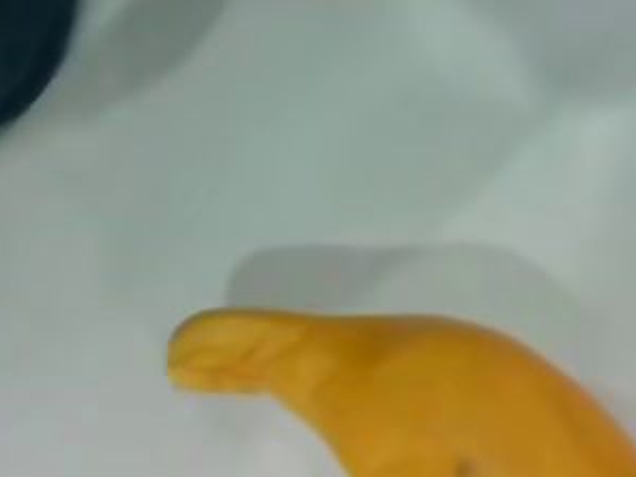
How far back from the lens is point 329,205?
[A] 29.3 centimetres
[B] 56.5 centimetres

A

How far back from the lens is point 447,282?
[A] 28.8 centimetres
[B] 56.3 centimetres

A

How far back from the lens is point 153,76?
[A] 14.4 centimetres
[B] 126.6 centimetres
[C] 61.4 centimetres
[D] 29.8 centimetres

D

How far back from the lens is point 420,31?
[A] 29.0 centimetres
[B] 54.0 centimetres

A

